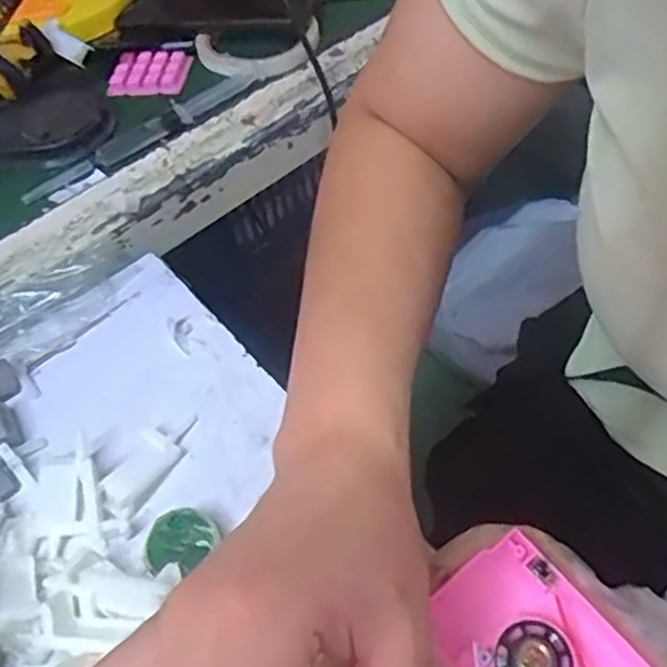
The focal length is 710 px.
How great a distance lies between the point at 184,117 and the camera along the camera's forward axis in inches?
20.51

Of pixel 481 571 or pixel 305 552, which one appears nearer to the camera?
pixel 305 552

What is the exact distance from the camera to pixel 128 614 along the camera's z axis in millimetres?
315

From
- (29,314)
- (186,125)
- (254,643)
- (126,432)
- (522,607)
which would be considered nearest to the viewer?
(254,643)

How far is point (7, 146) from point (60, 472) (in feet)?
0.89

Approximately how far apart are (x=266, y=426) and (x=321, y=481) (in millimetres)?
129

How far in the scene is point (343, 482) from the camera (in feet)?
0.81

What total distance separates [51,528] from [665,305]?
0.965 ft

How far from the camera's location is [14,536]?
354 millimetres

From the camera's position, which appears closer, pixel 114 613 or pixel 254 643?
pixel 254 643

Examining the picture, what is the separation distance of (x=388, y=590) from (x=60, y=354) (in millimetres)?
269

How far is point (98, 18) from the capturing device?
609 millimetres

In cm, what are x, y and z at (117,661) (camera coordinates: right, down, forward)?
(-6.5, 9.8, 22.7)

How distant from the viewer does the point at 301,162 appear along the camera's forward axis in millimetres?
534

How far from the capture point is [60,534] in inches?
14.01

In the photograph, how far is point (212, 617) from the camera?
213 mm

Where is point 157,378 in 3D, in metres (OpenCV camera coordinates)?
(-0.098, 0.024, 0.407)

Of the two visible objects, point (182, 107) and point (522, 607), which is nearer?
point (522, 607)

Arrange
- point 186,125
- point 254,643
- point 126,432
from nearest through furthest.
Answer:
point 254,643 → point 126,432 → point 186,125

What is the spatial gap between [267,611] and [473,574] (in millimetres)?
106

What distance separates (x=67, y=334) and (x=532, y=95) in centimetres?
29.6

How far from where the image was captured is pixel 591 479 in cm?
43.8

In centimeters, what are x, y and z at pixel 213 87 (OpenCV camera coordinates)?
(-9.0, -18.5, 53.4)
